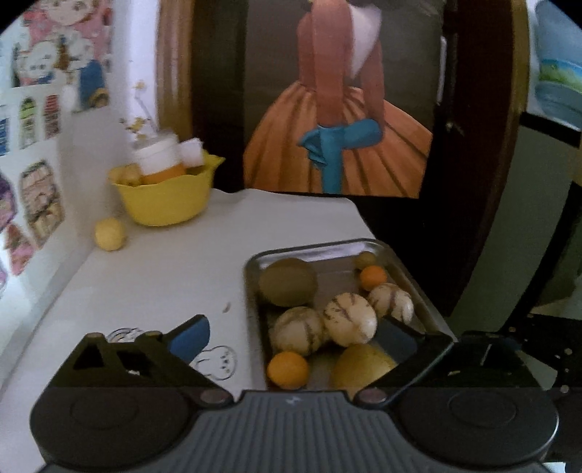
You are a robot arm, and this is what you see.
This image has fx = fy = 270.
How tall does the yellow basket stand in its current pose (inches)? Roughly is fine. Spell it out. Four inches.
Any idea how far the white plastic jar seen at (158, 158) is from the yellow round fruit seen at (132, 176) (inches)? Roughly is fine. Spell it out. Three inches.
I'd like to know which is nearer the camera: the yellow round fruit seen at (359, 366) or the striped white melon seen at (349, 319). The yellow round fruit.
